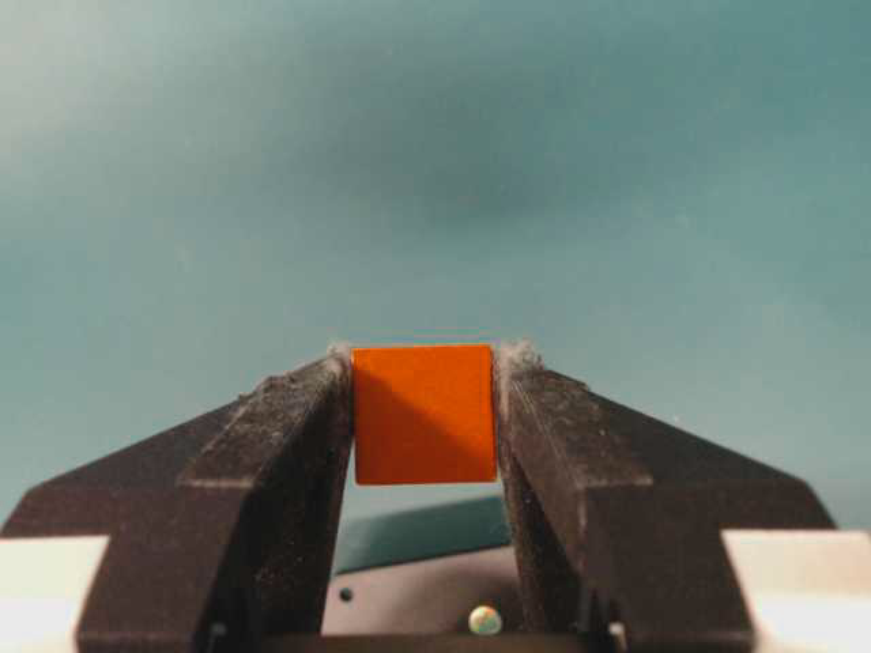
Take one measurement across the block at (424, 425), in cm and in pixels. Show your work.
Actual span ~ 2.4 cm
Opposite edges: (422, 346), (426, 484)
Apparent span = sqrt((426 - 422)**2 + (484 - 346)**2) = 138 px
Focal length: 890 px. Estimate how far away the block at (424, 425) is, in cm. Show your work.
Distance = focal length * actual span / apparent span = 890 * 2.4 / 138 = 15.5 cm
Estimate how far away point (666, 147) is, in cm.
31.8
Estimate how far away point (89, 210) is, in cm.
33.2
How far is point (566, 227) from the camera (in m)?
0.319
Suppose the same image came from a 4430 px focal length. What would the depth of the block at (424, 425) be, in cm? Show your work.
Distance = focal length * actual span / apparent span = 4430 * 2.4 / 138 = 77.0 cm
